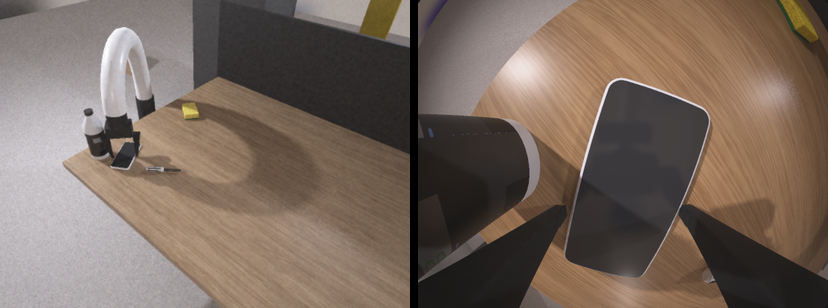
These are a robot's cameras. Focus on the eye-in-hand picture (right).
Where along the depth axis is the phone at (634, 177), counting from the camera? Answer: about 0.098 m
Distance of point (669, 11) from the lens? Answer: about 0.089 m
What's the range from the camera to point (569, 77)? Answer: about 0.098 m
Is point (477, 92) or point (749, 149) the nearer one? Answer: point (749, 149)
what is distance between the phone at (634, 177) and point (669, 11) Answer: about 0.136 m
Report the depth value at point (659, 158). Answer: about 0.096 m
